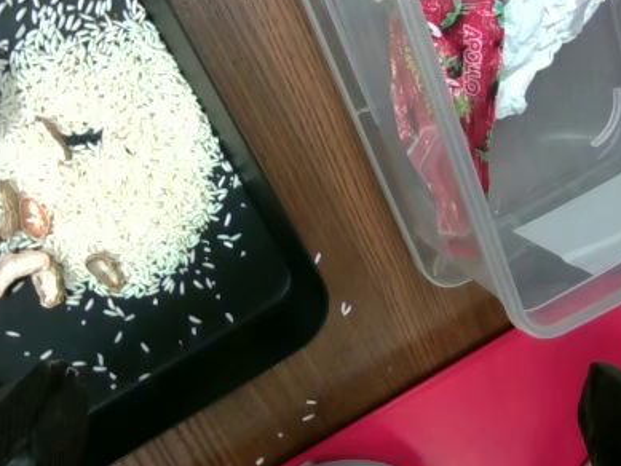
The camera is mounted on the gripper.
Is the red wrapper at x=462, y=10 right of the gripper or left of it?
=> right
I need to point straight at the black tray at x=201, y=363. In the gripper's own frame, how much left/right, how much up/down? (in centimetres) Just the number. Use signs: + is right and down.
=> (-7.0, 12.5)
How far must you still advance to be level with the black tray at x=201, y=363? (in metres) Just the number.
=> 0.140
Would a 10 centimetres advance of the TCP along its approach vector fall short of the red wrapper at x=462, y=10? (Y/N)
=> Y
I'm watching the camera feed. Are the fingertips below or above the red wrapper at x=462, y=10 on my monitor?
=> below
